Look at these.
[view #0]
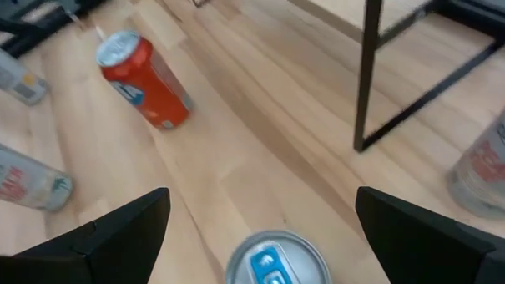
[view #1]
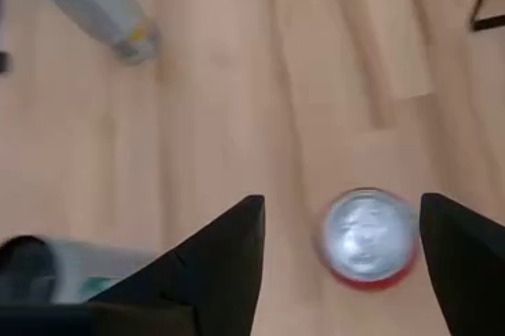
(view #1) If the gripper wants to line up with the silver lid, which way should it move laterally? Right
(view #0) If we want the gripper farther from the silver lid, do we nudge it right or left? Right
